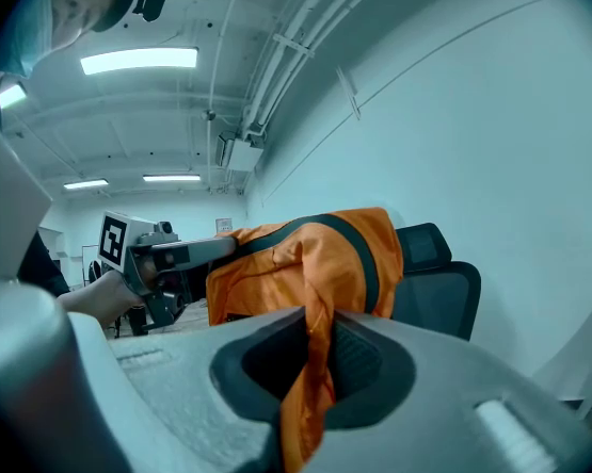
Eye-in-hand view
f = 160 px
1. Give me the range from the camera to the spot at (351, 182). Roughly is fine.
4 ft
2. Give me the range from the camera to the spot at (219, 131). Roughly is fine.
8 ft
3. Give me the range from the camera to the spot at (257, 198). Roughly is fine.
12 ft
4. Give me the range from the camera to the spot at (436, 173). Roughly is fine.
2 ft
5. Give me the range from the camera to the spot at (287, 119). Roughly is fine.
7 ft
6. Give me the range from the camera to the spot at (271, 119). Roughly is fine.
9 ft
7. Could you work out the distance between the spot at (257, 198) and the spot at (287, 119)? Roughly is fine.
6 ft
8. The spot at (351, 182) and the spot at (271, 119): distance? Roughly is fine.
8 ft
